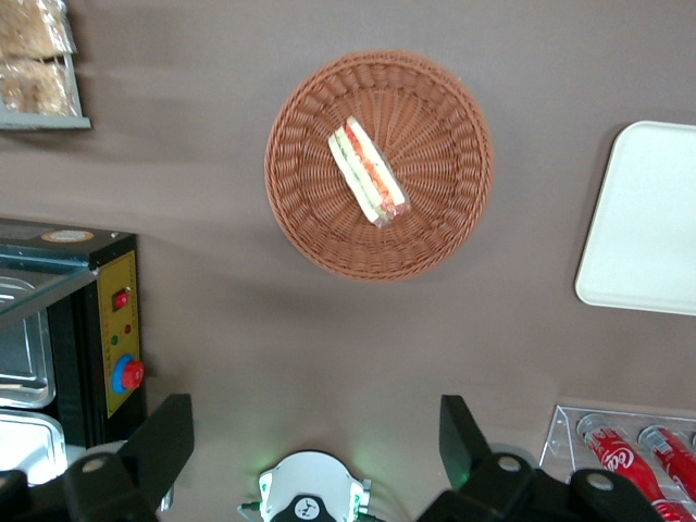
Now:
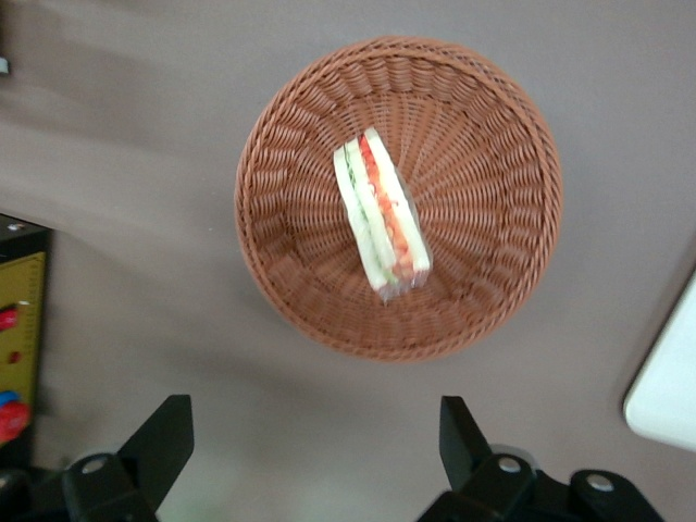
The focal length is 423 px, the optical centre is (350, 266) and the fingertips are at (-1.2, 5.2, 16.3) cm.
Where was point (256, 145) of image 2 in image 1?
[274, 143]
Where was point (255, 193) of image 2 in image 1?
[278, 177]
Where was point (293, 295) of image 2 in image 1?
[318, 245]
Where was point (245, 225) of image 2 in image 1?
[276, 201]
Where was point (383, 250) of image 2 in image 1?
[373, 196]
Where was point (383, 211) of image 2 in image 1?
[368, 171]
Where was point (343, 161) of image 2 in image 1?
[335, 143]
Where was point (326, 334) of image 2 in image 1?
[346, 268]
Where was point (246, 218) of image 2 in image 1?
[276, 195]
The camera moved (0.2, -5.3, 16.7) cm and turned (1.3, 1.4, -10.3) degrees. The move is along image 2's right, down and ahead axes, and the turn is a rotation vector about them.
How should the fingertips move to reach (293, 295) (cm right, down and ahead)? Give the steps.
Match in image 1: (318, 245)
Lens distortion: small
With the camera's turn undone = (318, 245) rotated by (-1.3, -1.4, 10.3) degrees = (311, 248)
Disparity in y = 248 - 295 = -47 px
Pixels from centre = 248 - 266 = -18 px
Depth = (focal length * move down - pixels from centre * move ahead) / disparity = (423 * (-5.3) - (-18) * 16.7) / (-47) = (-2241.9 - (-300.6)) / (-47) = -1941.3 / (-47) = 41.3 cm
Right of the camera = (x - centre x) * depth / focal length = (293 - 350) * 41.3 / 423 = -5.6 cm
Down from the camera = (y - centre y) * depth / focal length = (295 - 266) * 41.3 / 423 = 2.8 cm
From the fingertips = (right, down, depth) - fingertips = (-5.6, 2.8, 41.3) - (-1.2, 5.2, 16.3) = (-4.4, -2.4, 25.0) cm
Between the fingers? no
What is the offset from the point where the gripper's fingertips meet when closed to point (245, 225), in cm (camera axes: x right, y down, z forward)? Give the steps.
Match in image 1: (276, 201)
Lens distortion: small
With the camera's turn undone = (276, 201) rotated by (-1.3, -1.4, 10.3) degrees = (278, 197)
Disparity in x = 278 - 245 = 33 px
Pixels from centre = 278 - 350 = -72 px
Depth = (focal length * move right - pixels from centre * move ahead) / disparity = (423 * 0.2 - (-72) * 16.7) / 33 = (84.6 - (-1202.4)) / 33 = 1287 / 33 = 39.0 cm
Right of the camera = (x - centre x) * depth / focal length = (245 - 350) * 39.0 / 423 = -9.7 cm
Down from the camera = (y - centre y) * depth / focal length = (225 - 266) * 39.0 / 423 = -3.8 cm
From the fingertips = (right, down, depth) - fingertips = (-9.7, -3.8, 39.0) - (-1.2, 5.2, 16.3) = (-8.5, -9.0, 22.7) cm
Between the fingers? no
